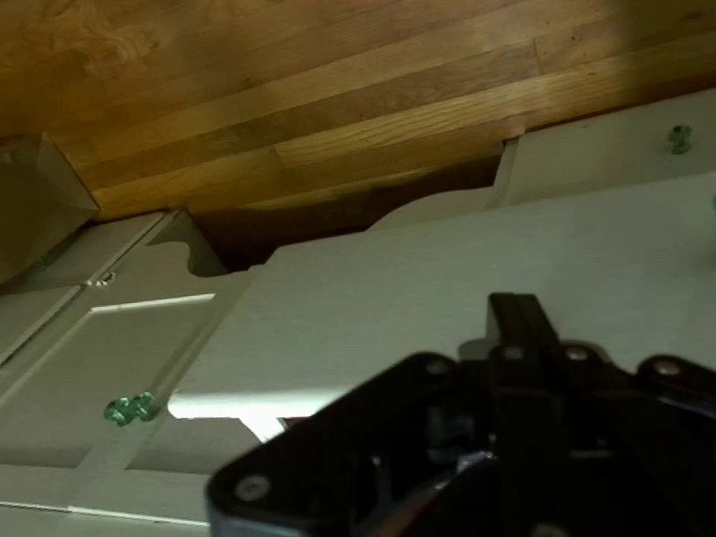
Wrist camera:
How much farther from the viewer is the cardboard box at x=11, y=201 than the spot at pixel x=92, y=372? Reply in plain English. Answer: The cardboard box at x=11, y=201 sits 0.349 m further back.
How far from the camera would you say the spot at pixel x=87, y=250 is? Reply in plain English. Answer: Roughly 1.207 m.
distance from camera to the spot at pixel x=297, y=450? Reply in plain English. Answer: Its depth is about 0.095 m.
